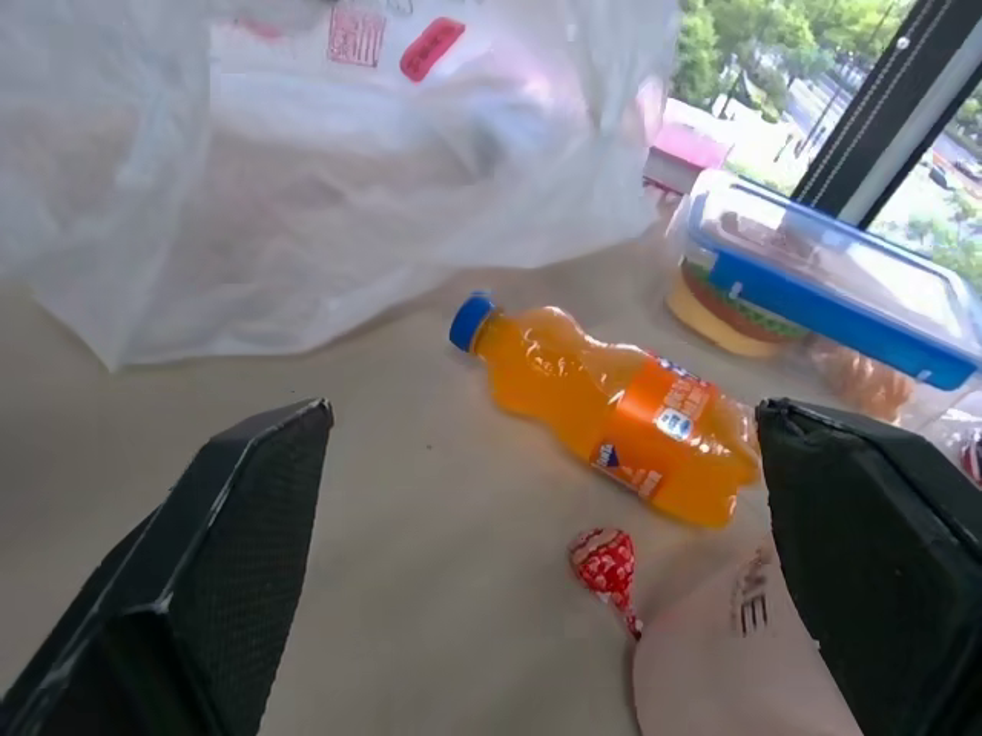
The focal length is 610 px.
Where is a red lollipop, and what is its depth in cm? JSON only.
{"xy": [602, 552], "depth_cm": 23.3}
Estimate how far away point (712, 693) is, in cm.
17.0
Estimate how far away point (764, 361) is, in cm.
39.9
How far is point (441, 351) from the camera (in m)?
0.307
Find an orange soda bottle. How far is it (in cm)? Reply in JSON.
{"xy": [655, 428], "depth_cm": 25.3}
